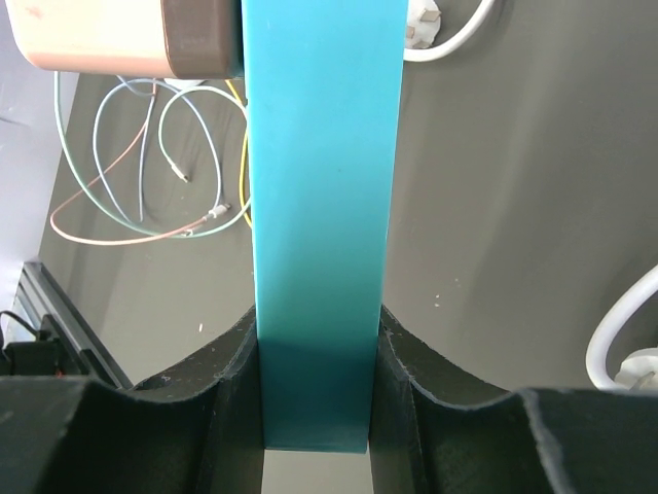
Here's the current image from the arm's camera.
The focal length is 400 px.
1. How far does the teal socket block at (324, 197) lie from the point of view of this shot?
I'd say 87 millimeters.
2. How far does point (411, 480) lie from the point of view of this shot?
I'd say 66 millimeters.
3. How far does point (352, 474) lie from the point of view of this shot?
I'd say 264 millimeters.
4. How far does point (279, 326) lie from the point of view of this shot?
I'd say 98 millimeters.
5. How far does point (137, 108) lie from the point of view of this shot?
I'd say 531 millimeters.
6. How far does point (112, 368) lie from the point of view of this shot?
I'd say 505 millimeters.
